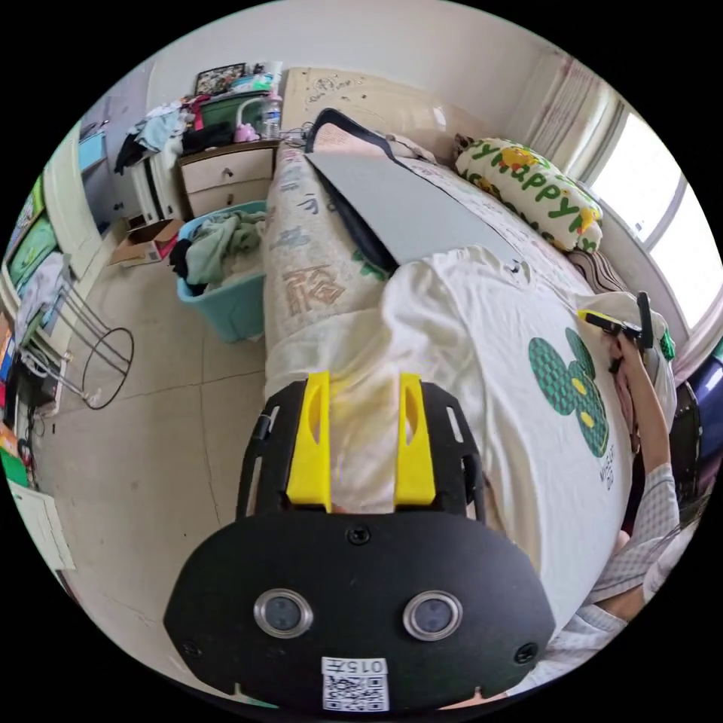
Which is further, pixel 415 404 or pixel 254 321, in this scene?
pixel 254 321

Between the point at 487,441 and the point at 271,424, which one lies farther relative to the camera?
the point at 487,441

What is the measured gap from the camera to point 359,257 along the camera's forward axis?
275mm

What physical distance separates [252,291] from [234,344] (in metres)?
0.258

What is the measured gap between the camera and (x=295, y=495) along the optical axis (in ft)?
0.197

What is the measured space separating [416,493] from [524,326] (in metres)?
0.315

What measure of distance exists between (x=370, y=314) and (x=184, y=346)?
0.794 m

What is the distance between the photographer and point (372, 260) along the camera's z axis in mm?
267

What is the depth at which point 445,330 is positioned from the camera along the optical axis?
8.20 inches

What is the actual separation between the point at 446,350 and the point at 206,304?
563mm

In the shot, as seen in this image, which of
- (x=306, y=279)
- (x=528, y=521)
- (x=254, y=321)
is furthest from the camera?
(x=254, y=321)

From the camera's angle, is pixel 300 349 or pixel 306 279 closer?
pixel 300 349

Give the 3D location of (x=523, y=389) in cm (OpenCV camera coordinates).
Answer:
(18.0, 2.4, 20.2)

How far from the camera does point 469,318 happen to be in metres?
0.229

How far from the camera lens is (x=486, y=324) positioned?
0.766 feet

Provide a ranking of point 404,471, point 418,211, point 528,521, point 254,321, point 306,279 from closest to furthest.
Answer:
1. point 404,471
2. point 528,521
3. point 306,279
4. point 418,211
5. point 254,321

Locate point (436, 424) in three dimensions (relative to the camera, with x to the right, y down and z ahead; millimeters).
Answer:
(30, 24, 86)

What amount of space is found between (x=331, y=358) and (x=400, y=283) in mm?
115

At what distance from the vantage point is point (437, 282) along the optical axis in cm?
23.2

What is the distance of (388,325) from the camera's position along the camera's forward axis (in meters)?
0.197

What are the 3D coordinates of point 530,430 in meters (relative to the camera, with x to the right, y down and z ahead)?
(0.177, 0.066, 0.180)

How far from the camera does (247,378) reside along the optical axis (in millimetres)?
622

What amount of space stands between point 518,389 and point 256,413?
2.094ft
